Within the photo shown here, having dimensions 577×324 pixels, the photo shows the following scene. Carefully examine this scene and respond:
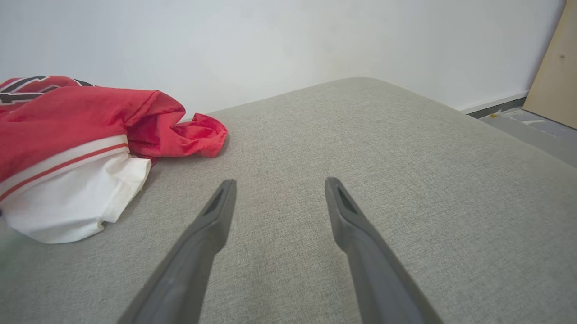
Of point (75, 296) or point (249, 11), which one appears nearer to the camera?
point (75, 296)

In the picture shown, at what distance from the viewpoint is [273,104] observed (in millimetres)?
398

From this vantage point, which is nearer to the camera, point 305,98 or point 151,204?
point 151,204

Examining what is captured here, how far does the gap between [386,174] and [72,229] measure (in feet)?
0.98

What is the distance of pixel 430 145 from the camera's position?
239 millimetres

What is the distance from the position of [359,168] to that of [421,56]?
63.9cm

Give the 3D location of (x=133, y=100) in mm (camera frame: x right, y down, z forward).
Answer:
(-176, -89, 242)

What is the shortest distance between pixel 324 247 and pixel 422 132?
0.19 metres

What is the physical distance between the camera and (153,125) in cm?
25.8

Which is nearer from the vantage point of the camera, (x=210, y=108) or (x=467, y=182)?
(x=467, y=182)

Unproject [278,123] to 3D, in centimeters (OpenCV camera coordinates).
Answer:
(-1.8, -8.3, 32.5)

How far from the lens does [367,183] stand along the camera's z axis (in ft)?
0.69

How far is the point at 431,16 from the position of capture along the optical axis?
1.922 ft

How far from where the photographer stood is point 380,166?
22.4cm

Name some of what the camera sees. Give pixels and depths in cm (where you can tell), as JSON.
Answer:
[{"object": "garment", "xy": [67, 144], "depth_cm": 20.2}, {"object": "tan board", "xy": [552, 76]}]

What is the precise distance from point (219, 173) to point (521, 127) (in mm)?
969

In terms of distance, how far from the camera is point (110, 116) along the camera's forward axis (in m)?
0.23

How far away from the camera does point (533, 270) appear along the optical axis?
0.443 feet
